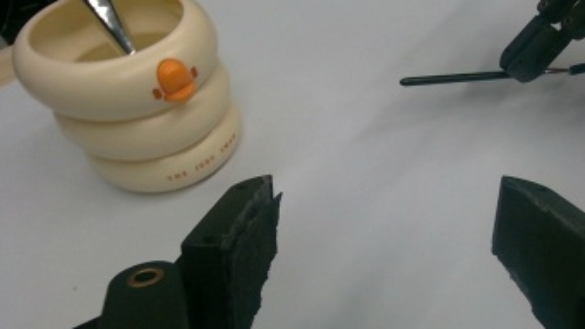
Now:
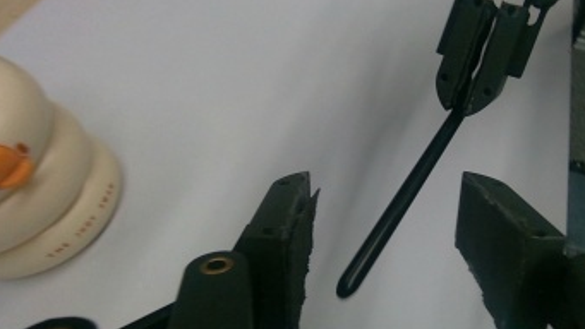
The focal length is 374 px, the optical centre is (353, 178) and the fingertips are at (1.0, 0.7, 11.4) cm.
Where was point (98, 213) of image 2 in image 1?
[217, 155]
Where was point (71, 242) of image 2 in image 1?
[188, 173]
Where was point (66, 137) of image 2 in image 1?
[218, 80]
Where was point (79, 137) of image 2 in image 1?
[225, 87]
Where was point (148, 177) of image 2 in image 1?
[262, 140]
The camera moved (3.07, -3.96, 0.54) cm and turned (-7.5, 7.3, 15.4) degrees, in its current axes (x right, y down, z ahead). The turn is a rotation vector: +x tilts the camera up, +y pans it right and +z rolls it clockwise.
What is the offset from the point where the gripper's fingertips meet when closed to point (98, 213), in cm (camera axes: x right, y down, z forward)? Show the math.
Match in image 1: (217, 155)
Lens distortion: small
Corrected for the turn = (217, 155) rotated by (7.5, -7.3, -15.4) degrees = (151, 149)
Disparity in y = 149 - 213 = -64 px
Pixels from centre = 149 - 178 = -29 px
Depth = (focal length * move down - pixels from centre * move ahead) / disparity = (374 * (-3.96) - (-29) * 0.54) / (-64) = (-1481.04 - (-15.66)) / (-64) = -1465.38 / (-64) = 22.9 cm
Right of the camera ≈ -15.8 cm
Down from the camera ≈ 2.1 cm
From the fingertips = (right, down, depth) - fingertips = (-15.8, 2.1, 22.9) - (1.0, 0.7, 11.4) = (-16.8, 1.4, 11.5) cm
Is that point where the fingertips would close? no
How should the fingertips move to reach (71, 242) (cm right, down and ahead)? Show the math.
Match in image 1: (188, 173)
Lens distortion: small
Corrected for the turn = (188, 173) rotated by (7.5, -7.3, -15.4) degrees = (126, 176)
Disparity in y = 176 - 242 = -66 px
Pixels from centre = 176 - 178 = -2 px
Depth = (focal length * move down - pixels from centre * move ahead) / disparity = (374 * (-3.96) - (-2) * 0.54) / (-66) = (-1481.04 - (-1.08)) / (-66) = -1479.96 / (-66) = 22.4 cm
Right of the camera ≈ -17.1 cm
Down from the camera ≈ 3.9 cm
From the fingertips = (right, down, depth) - fingertips = (-17.1, 3.9, 22.4) - (1.0, 0.7, 11.4) = (-18.1, 3.2, 11.0) cm
Is that point where the fingertips would close? no
